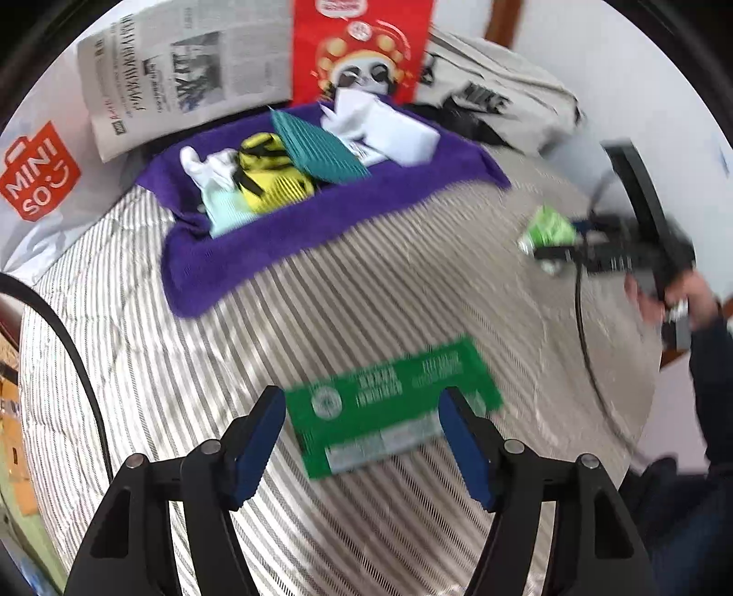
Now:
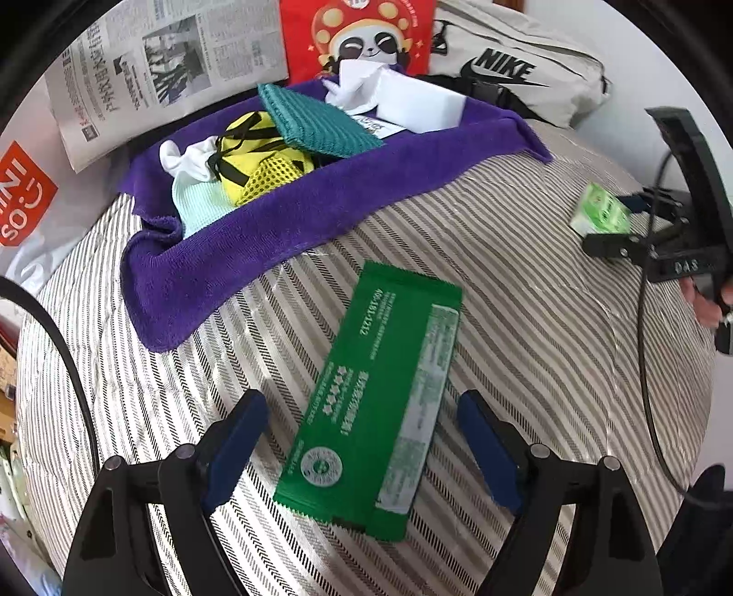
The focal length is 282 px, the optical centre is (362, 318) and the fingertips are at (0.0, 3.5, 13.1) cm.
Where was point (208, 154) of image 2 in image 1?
[229, 167]
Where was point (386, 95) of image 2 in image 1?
[374, 126]
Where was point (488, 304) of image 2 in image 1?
[441, 302]
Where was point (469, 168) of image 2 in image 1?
[435, 192]
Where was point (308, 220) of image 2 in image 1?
[308, 229]
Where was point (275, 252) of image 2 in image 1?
[281, 249]
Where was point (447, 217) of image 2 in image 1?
[412, 234]
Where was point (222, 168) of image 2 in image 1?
[243, 181]
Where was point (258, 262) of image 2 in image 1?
[268, 255]
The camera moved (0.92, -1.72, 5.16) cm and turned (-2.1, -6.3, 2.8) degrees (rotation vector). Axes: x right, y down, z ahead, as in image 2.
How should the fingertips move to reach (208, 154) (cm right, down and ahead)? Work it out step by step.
In image 1: (229, 167)
Lens distortion: too large to triangulate
Estimated depth: about 14.3 cm
Right of the camera: about -10.2 cm
Down from the camera: about -10.9 cm
From the fingertips = (right, down, depth) - fingertips = (-10.2, -10.9, 14.3) - (0.0, 3.5, 13.1) = (-10.2, -14.4, 1.2) cm
Between the fingers? no
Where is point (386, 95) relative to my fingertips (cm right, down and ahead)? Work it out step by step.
In image 1: (374, 126)
Lens distortion: too large to triangulate
Estimated depth: about 21.3 cm
Right of the camera: about 2.4 cm
Down from the camera: about -22.0 cm
From the fingertips = (right, down, depth) - fingertips = (2.4, -22.0, 21.3) - (0.0, 3.5, 13.1) = (2.4, -25.5, 8.2) cm
Between the fingers? no
